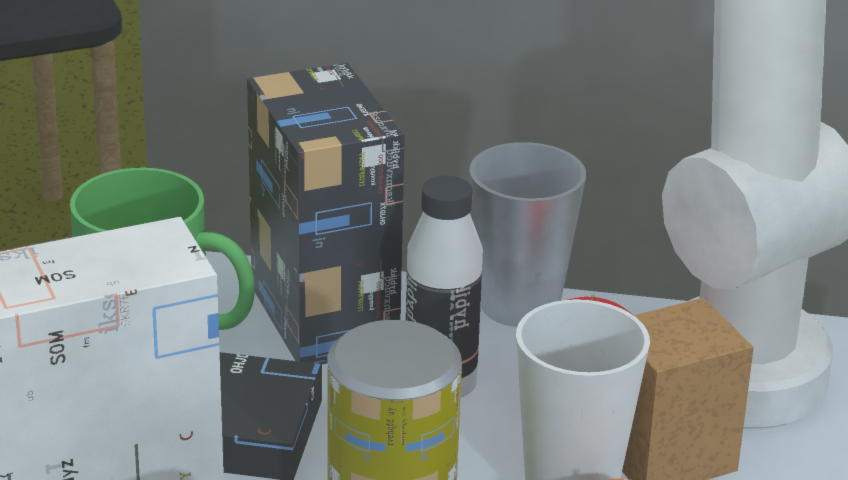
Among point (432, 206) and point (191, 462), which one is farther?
point (432, 206)

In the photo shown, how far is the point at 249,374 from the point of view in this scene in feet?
4.238

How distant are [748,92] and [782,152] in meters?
0.042

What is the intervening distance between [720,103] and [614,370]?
18.2cm

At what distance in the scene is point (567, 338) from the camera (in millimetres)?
1223

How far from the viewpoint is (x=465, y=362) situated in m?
1.312

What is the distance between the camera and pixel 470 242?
1274 millimetres

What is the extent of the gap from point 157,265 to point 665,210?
350 mm

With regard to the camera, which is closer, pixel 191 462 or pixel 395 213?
pixel 191 462

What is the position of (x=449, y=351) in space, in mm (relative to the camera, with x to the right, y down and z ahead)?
(14, 61, 1175)

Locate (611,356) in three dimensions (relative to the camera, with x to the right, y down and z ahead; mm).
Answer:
(107, 67, 1221)

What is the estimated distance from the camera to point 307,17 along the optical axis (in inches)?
62.12

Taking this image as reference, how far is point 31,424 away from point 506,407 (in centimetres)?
34.9

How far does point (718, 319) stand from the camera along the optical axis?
4.075 feet

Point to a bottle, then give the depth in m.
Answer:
[447, 270], 1.271 m

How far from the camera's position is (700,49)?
154.3cm

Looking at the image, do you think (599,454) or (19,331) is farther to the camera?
(599,454)

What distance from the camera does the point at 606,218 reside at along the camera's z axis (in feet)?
5.343
